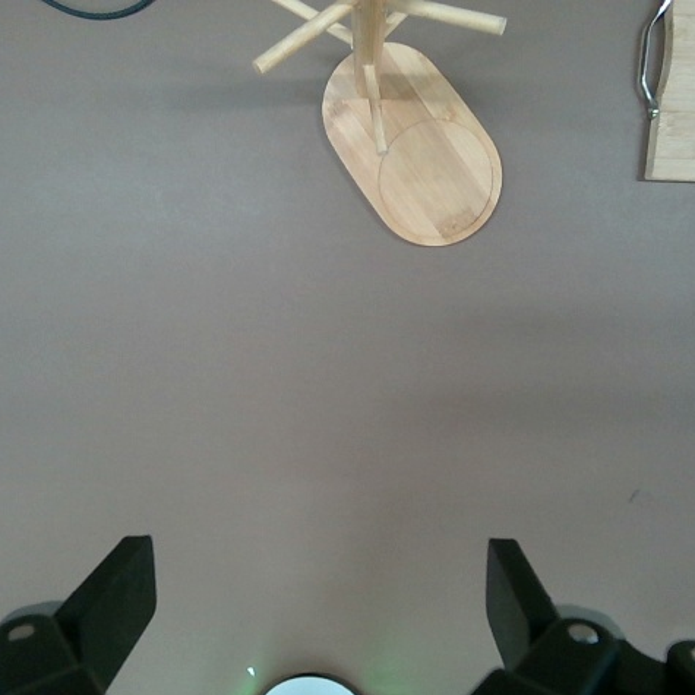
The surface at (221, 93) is 0.000 metres above the table.
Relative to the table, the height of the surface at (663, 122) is 0.017 metres.
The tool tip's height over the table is 0.479 metres.
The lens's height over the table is 0.627 metres.
